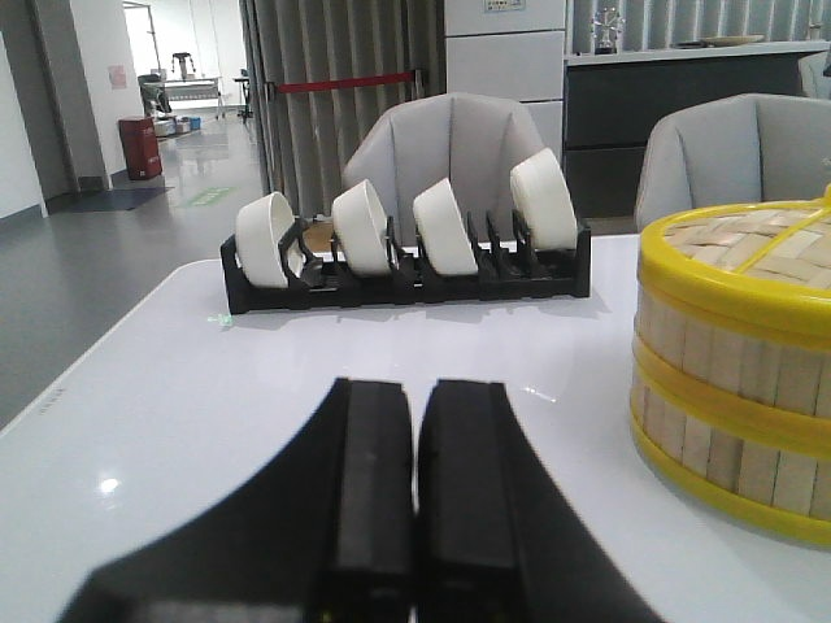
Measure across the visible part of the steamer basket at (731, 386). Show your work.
Physical span ≈ 19.6 cm
Edges: (731, 205), (731, 513)
Span in the image = 513 − 205 = 308 px
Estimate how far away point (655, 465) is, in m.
0.418
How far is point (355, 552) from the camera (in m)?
0.074
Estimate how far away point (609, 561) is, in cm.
7.4
